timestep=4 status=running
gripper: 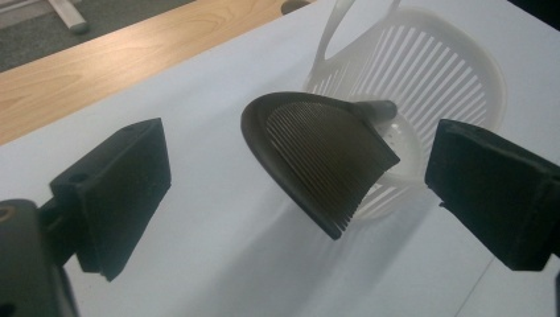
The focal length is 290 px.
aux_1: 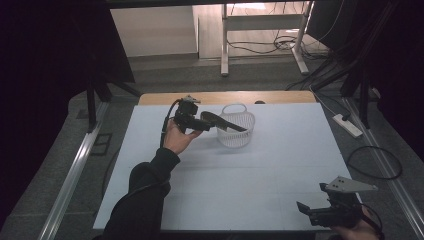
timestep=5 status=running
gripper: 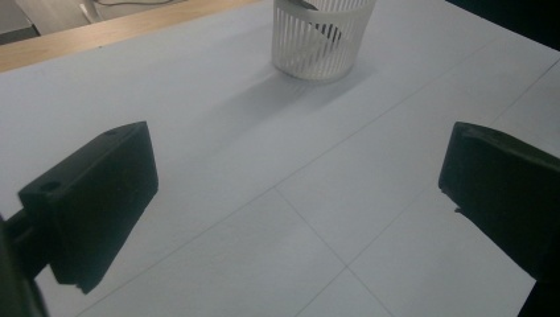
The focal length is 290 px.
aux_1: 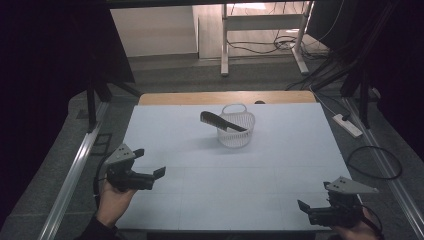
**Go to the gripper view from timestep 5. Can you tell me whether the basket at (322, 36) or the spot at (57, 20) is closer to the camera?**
The basket at (322, 36)

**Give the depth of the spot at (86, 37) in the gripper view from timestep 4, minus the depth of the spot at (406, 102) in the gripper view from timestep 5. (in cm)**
77.3 centimetres

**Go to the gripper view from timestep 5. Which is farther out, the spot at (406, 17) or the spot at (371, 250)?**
The spot at (406, 17)

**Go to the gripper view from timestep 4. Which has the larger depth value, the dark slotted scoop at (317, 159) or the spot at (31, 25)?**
The spot at (31, 25)

